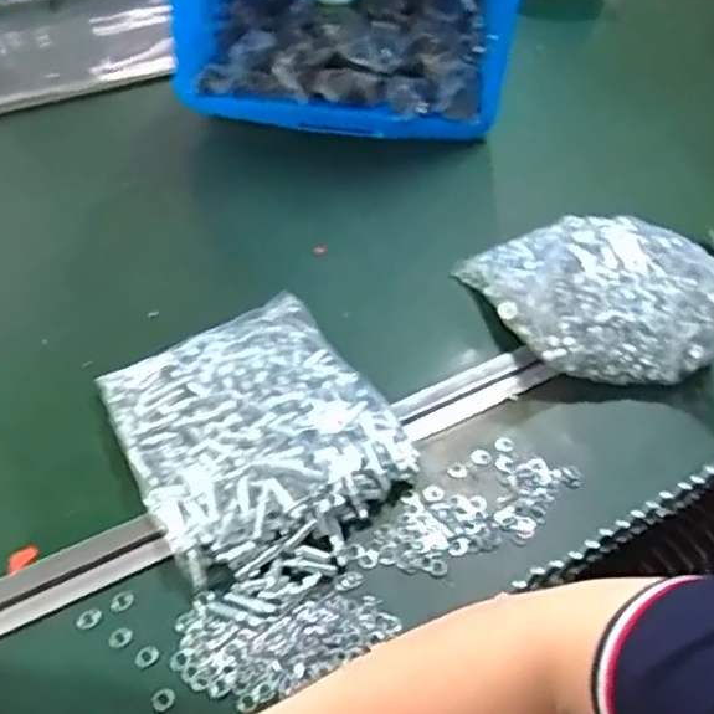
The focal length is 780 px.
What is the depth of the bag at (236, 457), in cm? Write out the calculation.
Opposite edges: (145, 510), (385, 398)
True size ~ 21.1 cm
Size in pixels = sqrt((385 - 145)**2 + (510 - 398)**2) = 265 px
Depth = focal length * true size / size in pixels = 780 * 21.1 / 265 = 62.1 cm
